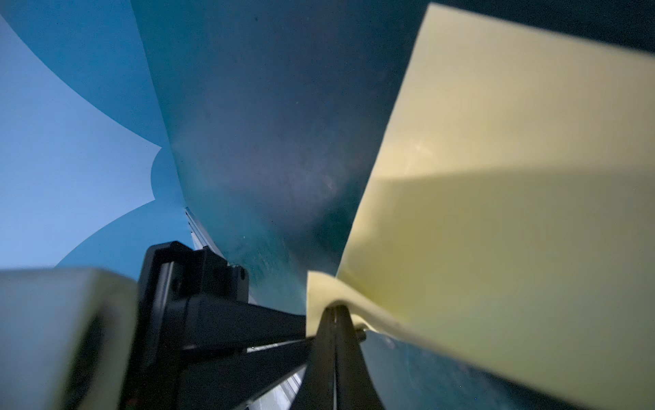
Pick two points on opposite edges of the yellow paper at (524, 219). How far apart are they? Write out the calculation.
Actual size ≈ 8.9 cm
Edge pixels: (489, 370), (567, 36)
Apparent size = √((567 - 489)² + (370 - 36)²) = 343 px
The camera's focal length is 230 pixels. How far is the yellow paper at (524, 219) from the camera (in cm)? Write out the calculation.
Distance from the camera = focal length × actual size / apparent size = 230 × 8.9 / 343 = 6.0 cm
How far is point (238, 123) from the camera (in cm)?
19.0
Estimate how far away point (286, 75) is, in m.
0.121
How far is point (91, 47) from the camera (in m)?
0.463
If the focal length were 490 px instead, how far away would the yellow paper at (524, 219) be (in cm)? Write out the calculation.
Distance from the camera = focal length × actual size / apparent size = 490 × 8.9 / 343 = 12.7 cm
